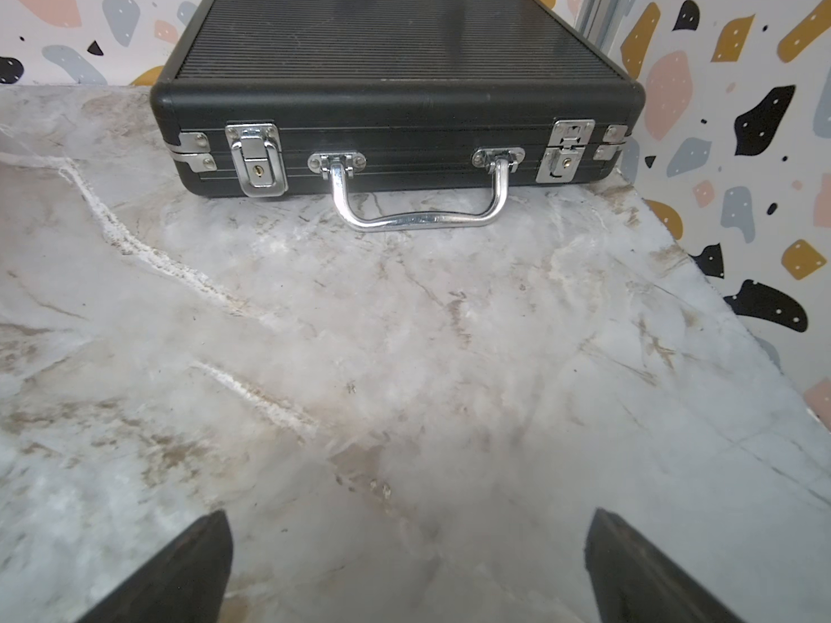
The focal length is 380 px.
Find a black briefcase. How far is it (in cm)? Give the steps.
Location: (392, 53)
Edge pixels: (149, 102), (637, 119)
Apparent span = √((637 - 149)² + (119 - 102)²) = 488 px
Physical span ≈ 29.2 cm
Distance from the camera = focal length · physical span / apparent span = 380 · 29.2 / 488 = 22.7 cm
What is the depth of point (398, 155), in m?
0.238
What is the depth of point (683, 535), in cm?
15.1
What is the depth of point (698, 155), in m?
0.307
